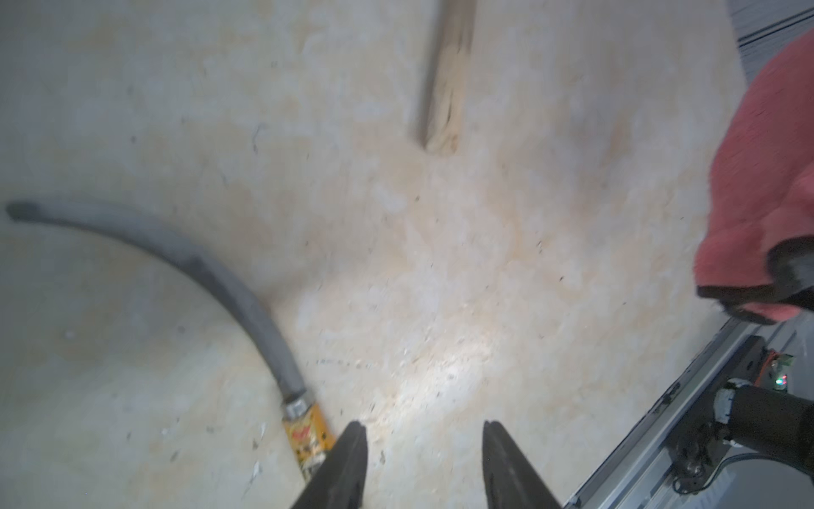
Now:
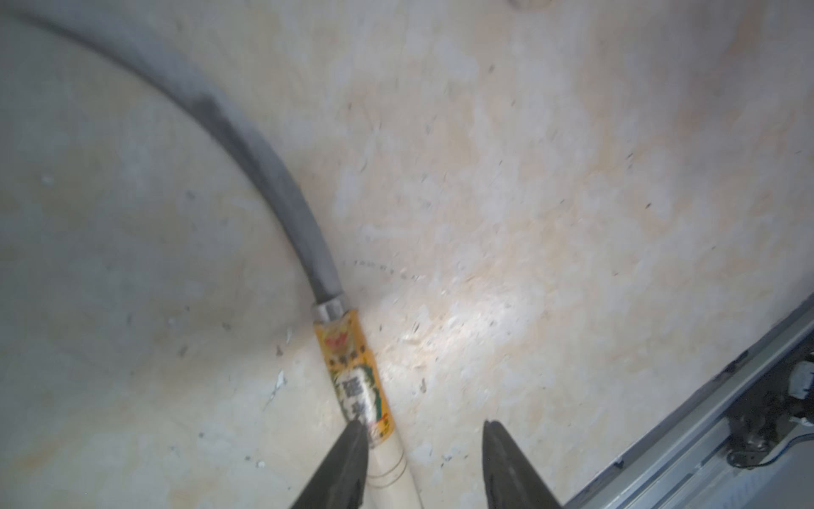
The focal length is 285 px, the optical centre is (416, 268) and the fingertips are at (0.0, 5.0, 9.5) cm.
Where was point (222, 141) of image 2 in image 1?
[206, 286]
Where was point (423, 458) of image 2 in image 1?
out of view
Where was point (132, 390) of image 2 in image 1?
[129, 497]
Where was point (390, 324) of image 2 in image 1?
[349, 407]
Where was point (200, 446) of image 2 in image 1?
out of view
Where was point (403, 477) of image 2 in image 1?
out of view
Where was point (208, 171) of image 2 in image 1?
[195, 310]
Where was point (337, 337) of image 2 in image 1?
[302, 430]
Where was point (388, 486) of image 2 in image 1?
out of view
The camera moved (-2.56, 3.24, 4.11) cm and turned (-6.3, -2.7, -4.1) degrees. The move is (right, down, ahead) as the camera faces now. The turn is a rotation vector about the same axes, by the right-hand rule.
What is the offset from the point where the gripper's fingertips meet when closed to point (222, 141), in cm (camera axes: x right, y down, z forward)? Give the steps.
Match in image 1: (206, 286)
Lens distortion: small, but non-square pixels can throw off triangulation
Depth: about 11.6 cm
Right of the camera: about -7.9 cm
Down from the camera: about -4.9 cm
From the fingertips = (right, down, depth) - fingertips = (-7.9, -4.9, 11.6) - (0.0, 5.0, 9.5) = (-7.9, -9.9, 2.1) cm
Would closing now pinch that exact spot? no
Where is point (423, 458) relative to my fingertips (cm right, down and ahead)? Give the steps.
Match in image 1: out of view, so can't triangulate
Depth: about 16.8 cm
Right of the camera: about 0.4 cm
Down from the camera: about 10.4 cm
From the fingertips = (right, down, depth) - fingertips = (0.4, 10.4, 16.8) - (0.0, 5.0, 9.5) = (0.4, 5.4, 7.3) cm
Would closing now pinch that exact spot? no
